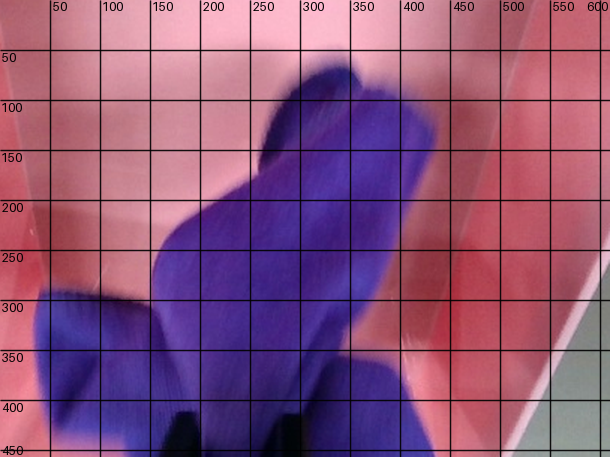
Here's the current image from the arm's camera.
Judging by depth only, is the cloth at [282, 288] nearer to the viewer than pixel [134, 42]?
yes
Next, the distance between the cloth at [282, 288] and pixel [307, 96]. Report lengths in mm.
Just about 90mm.
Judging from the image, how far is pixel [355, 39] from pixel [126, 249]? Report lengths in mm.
It's about 159mm.
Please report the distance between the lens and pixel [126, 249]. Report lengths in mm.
Roughly 305mm from the viewpoint.
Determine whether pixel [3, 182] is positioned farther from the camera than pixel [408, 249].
no
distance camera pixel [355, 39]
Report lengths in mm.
Somewhere near 244mm.
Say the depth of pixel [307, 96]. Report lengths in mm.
Depth: 221mm.
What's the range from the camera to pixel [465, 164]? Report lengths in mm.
The depth is 277mm.
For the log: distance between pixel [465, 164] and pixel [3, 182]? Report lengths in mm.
approx 215mm
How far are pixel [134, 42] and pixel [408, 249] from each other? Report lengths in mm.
About 166mm apart.
